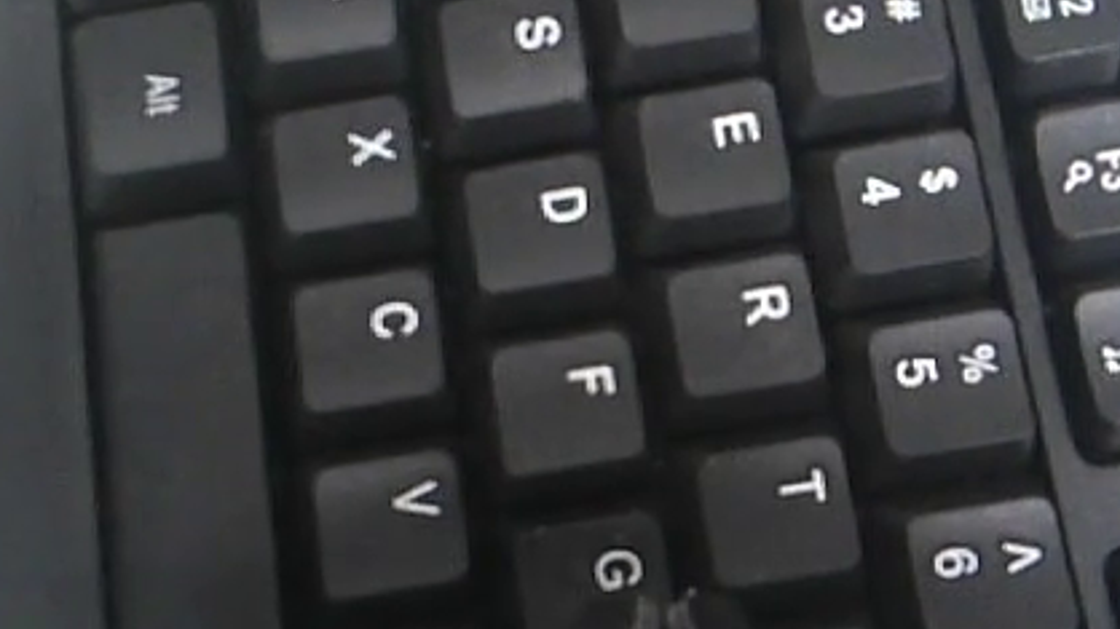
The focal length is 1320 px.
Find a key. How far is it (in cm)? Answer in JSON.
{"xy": [148, 68], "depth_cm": 14.1}
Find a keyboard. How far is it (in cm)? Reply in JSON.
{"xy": [488, 218], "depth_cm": 13.5}
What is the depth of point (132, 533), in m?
0.13
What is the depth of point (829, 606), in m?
0.13
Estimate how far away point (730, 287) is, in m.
0.13
